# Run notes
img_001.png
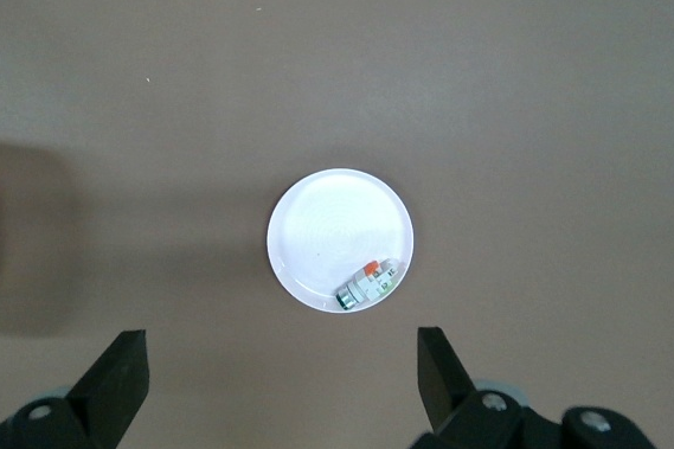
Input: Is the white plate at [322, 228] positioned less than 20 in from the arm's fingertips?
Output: yes
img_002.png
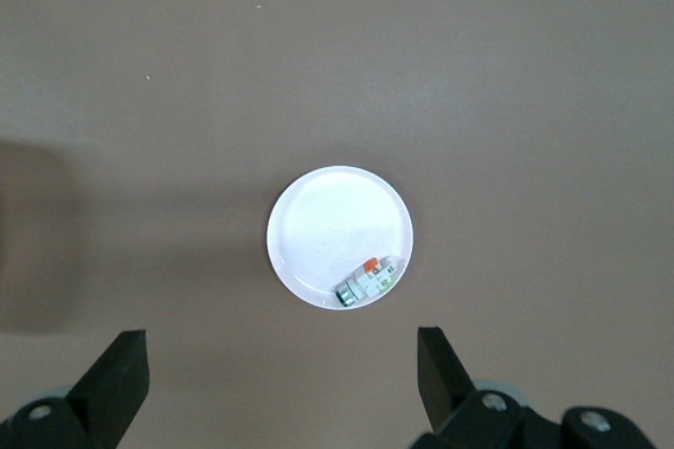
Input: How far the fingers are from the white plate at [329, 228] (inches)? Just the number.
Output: 16.9
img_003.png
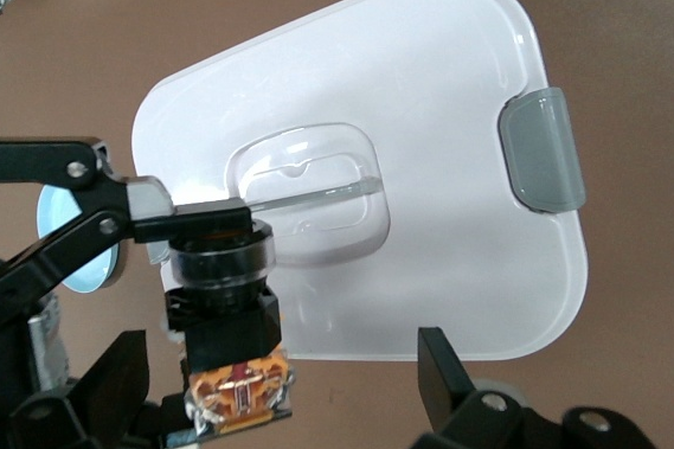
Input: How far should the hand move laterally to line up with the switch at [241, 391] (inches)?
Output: 0.5 left
